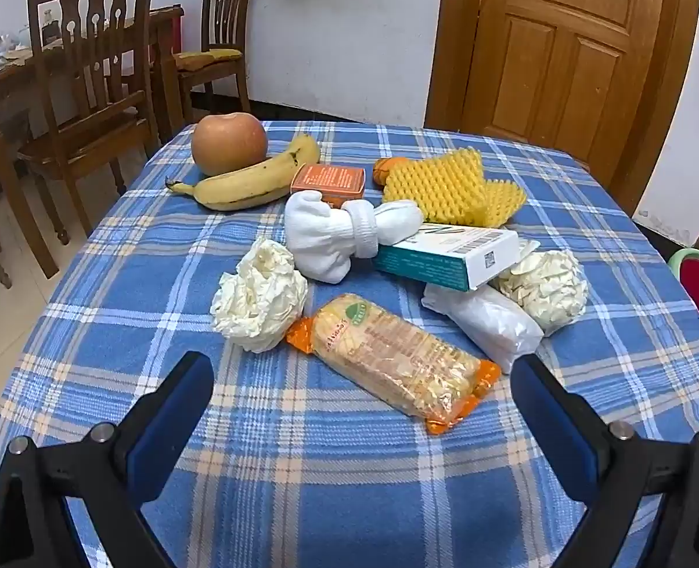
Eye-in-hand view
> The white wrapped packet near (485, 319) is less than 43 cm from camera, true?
yes
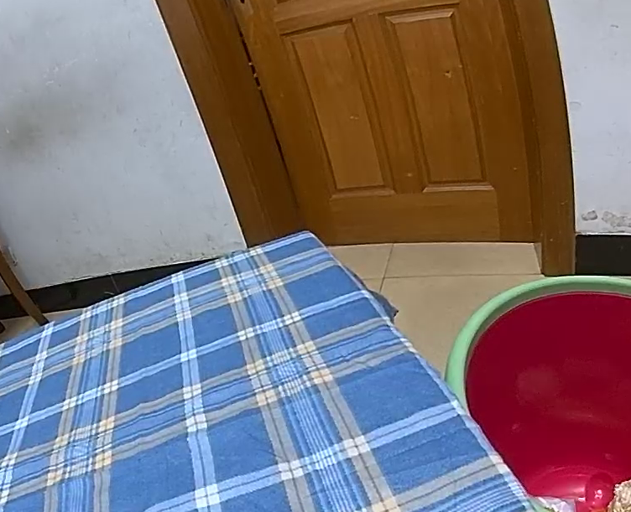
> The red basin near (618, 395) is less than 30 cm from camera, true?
no
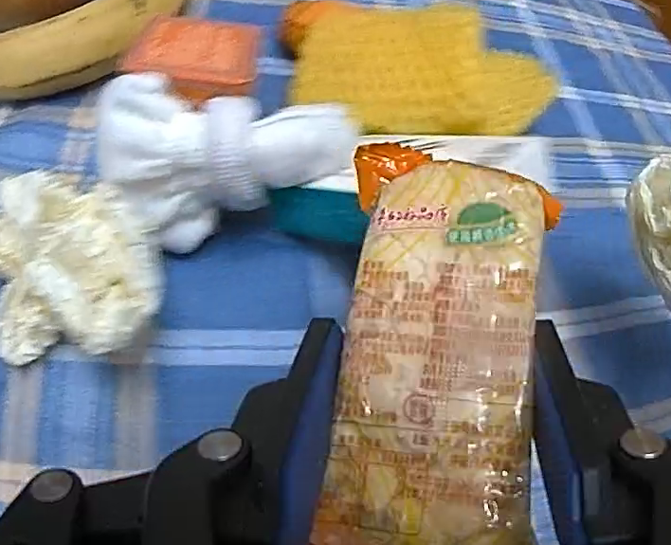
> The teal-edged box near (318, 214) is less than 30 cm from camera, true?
yes
